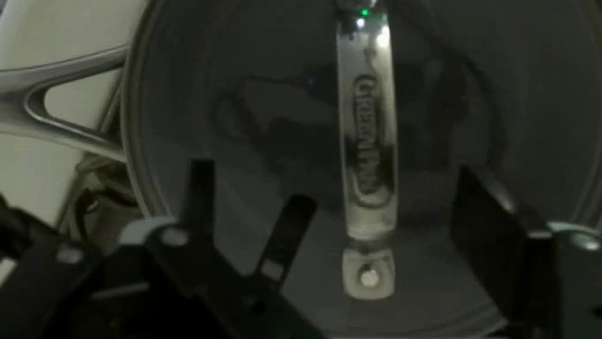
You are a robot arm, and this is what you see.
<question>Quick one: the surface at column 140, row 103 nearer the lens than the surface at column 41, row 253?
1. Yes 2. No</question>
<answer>2</answer>
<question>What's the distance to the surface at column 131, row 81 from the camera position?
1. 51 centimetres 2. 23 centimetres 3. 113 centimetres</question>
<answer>2</answer>
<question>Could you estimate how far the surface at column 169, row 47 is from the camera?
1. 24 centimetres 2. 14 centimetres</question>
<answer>1</answer>
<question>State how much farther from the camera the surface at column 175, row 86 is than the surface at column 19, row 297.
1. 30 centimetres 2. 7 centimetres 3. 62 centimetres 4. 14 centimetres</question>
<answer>4</answer>
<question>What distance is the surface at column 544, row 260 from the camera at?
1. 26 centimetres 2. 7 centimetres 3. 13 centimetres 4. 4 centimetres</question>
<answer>3</answer>
